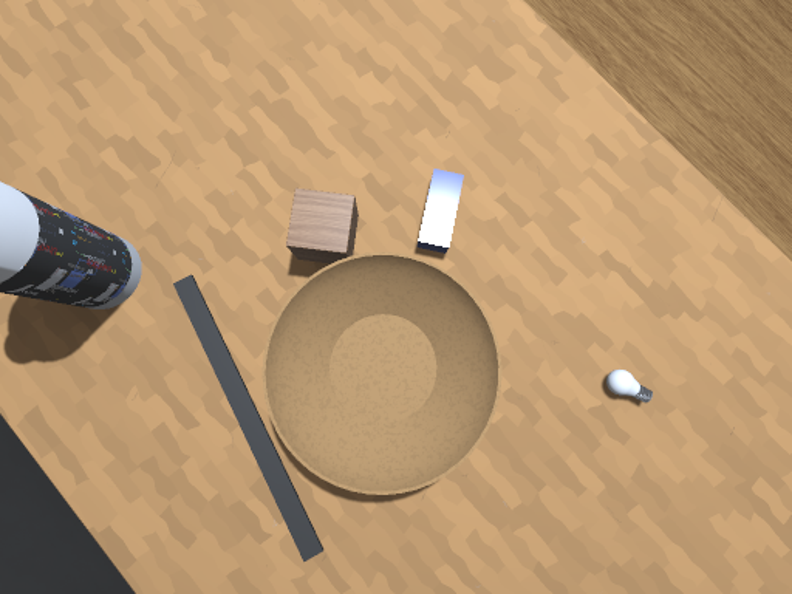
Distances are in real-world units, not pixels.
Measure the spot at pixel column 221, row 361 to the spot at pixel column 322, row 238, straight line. 136 mm.
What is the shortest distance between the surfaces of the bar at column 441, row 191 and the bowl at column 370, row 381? 34 mm.
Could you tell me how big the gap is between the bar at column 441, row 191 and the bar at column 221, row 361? 186 mm.
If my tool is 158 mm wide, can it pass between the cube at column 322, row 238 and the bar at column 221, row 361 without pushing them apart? No.
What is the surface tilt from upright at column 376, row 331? 90°.
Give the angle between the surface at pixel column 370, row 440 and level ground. 43°.
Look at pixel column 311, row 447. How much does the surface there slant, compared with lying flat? 55°.
